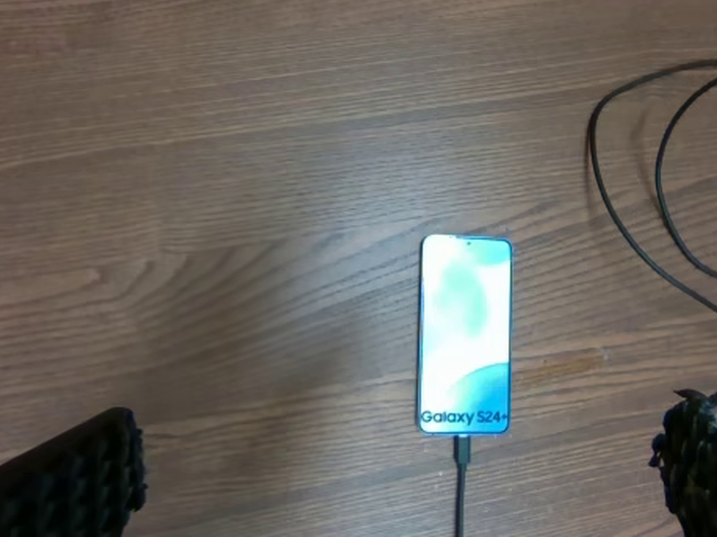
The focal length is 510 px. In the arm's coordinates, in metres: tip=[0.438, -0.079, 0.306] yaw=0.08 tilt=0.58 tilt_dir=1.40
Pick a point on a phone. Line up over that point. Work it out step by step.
Phone: at (465, 332)
Spot straight below the gripper: (323, 338)
Error right in the image ≈ 0.114 m
Error up in the image ≈ 0.006 m
Image right, in the arm's axes = (cos(yaw), sin(yaw)) = (cos(0.08), sin(0.08)) = (0.997, 0.080)
Image up, in the arm's axes = (-sin(yaw), cos(yaw)) = (-0.080, 0.997)
Move = error right × image right + error up × image up = 0.114 × (0.997, 0.080) + 0.006 × (-0.080, 0.997) = (0.113, 0.015) m
New position = tip + move = (0.438, -0.079) + (0.113, 0.015) = (0.551, -0.064) m
Distance to move = √(0.113² + 0.015²) = 0.114 m
Lined up before the move (within 0.02 m)? 0.114 ≥ 0.02, so no
